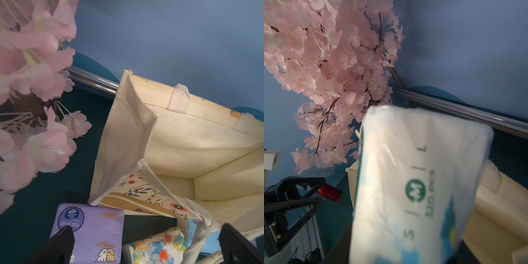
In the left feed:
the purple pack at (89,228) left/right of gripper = Left.
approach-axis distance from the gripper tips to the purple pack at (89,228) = 11.4 centimetres.
